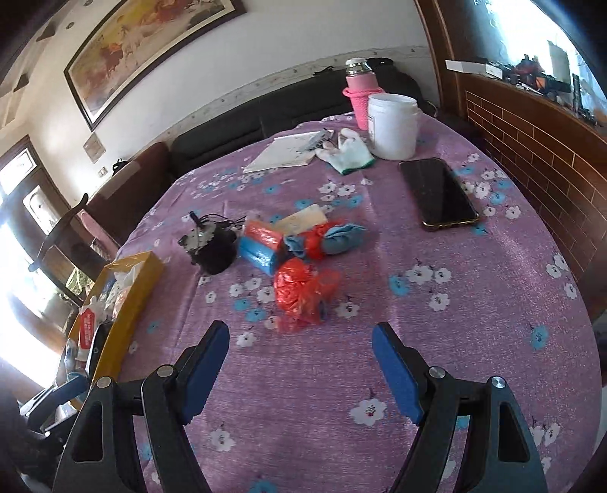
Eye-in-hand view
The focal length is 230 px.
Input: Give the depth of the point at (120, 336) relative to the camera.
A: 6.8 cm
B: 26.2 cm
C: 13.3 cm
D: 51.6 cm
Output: B
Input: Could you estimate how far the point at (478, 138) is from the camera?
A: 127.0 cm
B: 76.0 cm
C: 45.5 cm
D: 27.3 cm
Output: B
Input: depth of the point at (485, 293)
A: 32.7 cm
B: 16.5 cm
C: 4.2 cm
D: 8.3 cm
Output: B
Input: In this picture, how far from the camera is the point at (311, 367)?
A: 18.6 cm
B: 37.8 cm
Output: A
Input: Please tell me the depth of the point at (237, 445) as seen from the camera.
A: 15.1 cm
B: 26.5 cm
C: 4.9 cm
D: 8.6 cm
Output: A
